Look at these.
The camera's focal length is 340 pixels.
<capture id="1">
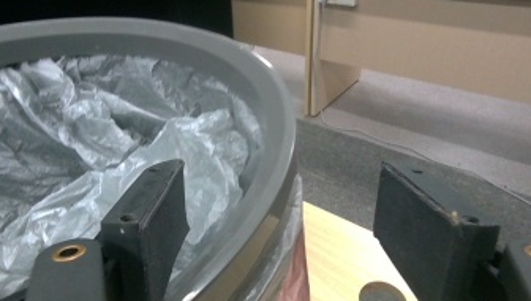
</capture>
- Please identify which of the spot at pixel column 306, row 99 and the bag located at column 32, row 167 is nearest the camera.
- the bag located at column 32, row 167
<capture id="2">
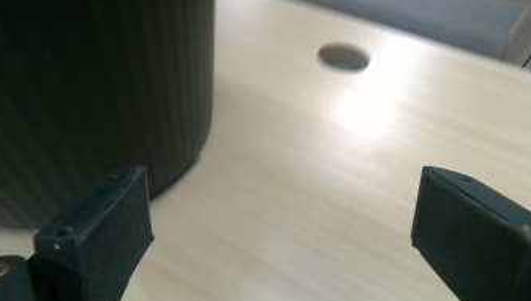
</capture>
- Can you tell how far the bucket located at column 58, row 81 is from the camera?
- 125 millimetres
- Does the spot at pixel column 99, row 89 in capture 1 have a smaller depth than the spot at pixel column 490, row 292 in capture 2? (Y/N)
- N
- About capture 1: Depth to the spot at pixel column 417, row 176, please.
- 90 millimetres
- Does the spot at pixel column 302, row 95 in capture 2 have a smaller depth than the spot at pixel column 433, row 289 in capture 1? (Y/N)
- N
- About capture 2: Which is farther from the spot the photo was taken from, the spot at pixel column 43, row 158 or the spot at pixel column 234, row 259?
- the spot at pixel column 234, row 259
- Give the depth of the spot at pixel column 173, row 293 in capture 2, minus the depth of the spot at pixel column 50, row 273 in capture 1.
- 115 millimetres
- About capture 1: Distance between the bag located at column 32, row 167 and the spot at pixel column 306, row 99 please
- 1733 millimetres
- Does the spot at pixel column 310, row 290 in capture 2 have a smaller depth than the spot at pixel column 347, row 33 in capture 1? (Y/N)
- Y
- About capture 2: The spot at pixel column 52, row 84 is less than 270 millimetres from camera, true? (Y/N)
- Y
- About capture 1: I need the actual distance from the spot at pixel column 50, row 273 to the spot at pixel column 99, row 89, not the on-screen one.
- 213 millimetres
